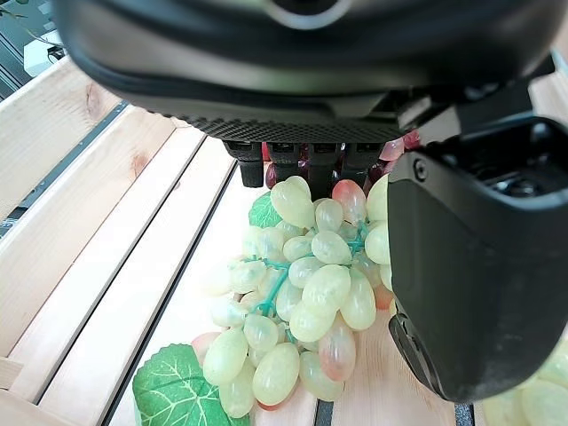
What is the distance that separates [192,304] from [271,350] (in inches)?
3.06

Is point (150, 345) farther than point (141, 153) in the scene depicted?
No

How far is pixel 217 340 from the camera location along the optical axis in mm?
145

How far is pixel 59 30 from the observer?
0.045 metres

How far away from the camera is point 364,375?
0.153 metres

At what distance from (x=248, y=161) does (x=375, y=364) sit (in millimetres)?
132

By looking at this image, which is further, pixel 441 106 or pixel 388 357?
pixel 388 357

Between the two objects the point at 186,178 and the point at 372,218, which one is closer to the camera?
the point at 372,218

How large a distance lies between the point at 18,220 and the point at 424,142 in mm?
285

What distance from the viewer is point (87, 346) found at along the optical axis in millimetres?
179

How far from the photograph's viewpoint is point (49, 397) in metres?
0.165

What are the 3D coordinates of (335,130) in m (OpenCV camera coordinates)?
(0.010, -0.025, 0.071)

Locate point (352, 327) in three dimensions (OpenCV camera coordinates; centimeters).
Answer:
(2.6, 4.9, 12.6)

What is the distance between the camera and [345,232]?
147 mm

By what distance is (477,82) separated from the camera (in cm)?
4.9

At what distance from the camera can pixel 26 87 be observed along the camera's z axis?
0.232 m

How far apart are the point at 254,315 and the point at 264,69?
0.404 ft
